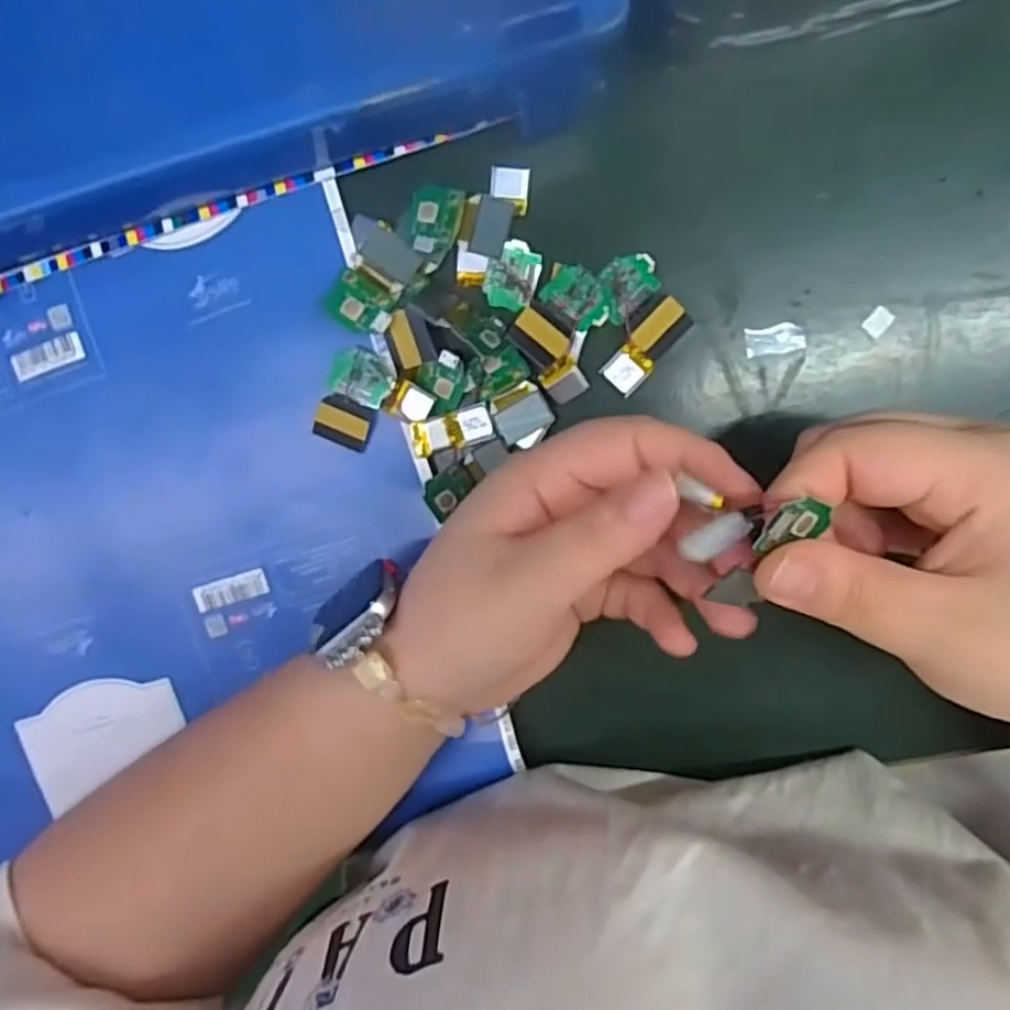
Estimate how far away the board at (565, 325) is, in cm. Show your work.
Edge pixels: (597, 278), (533, 366)
Actual size ≈ 4.1 cm
Size in pixels = sqrt((597 - 533)^2 + (366 - 278)^2) = 109 px
Focal length ≈ 780 px
Distance = focal length * actual size / size in pixels = 780 * 4.1 / 109 = 29.3 cm
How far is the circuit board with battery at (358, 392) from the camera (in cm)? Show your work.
Edge pixels: (373, 351), (335, 444)
Actual size ≈ 3.9 cm
Size in pixels = sqrt((373 - 335)^2 + (444 - 351)^2) = 100 px
Distance = focal length * actual size / size in pixels = 780 * 3.9 / 100 = 30.4 cm
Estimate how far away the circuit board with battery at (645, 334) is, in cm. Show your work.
Edge pixels: (629, 254), (629, 397)
Actual size ≈ 5.4 cm
Size in pixels = 397 - 254 = 143 px
Distance = focal length * actual size / size in pixels = 780 * 5.4 / 143 = 29.5 cm
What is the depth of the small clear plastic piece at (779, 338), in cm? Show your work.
Edge pixels: (745, 346), (806, 336)
Actual size ≈ 2.3 cm
Size in pixels = sqrt((806 - 745)^2 + (346 - 336)^2) = 62 px
Distance = focal length * actual size / size in pixels = 780 * 2.3 / 62 = 28.9 cm
